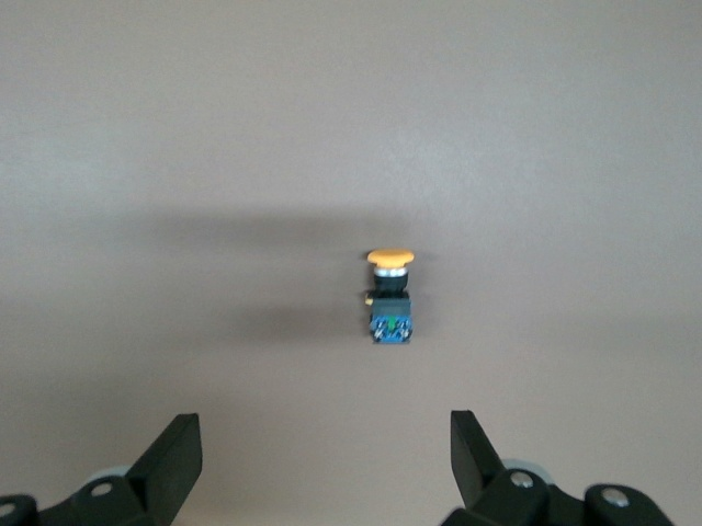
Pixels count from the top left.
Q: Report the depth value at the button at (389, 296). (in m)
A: Roughly 0.366m from the viewpoint.
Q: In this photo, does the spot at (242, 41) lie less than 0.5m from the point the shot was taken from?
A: yes
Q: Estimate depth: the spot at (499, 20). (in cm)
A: Depth: 34.6cm.
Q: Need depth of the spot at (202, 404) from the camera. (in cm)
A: The spot at (202, 404) sits about 41.0cm away.
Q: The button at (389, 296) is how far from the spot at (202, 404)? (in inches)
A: roughly 8.4in
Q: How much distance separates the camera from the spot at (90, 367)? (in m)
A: 0.407m or so.
